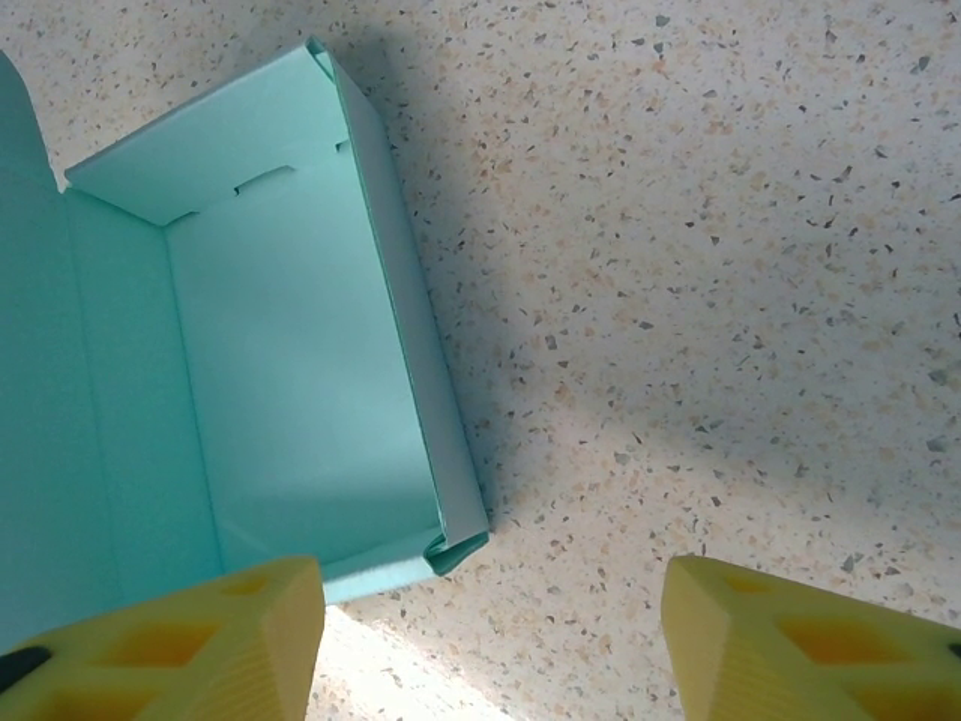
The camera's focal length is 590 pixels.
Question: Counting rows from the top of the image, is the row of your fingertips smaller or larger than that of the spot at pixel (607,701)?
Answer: Smaller.

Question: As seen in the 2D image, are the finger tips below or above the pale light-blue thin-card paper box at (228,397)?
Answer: Below.

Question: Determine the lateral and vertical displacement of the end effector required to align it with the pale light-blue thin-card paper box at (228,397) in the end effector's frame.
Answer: 9.4 centimetres to the left, 3.2 centimetres down.

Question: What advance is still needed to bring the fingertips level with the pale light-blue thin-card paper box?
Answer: Approximately 11.7 centimetres.

